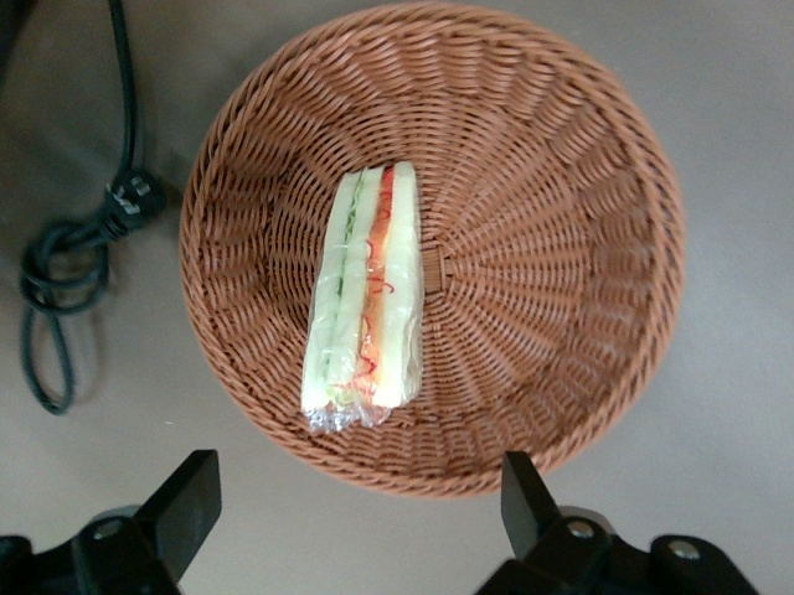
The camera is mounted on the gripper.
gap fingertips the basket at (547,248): 201 millimetres
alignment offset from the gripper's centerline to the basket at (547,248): right 108 millimetres, up 63 millimetres
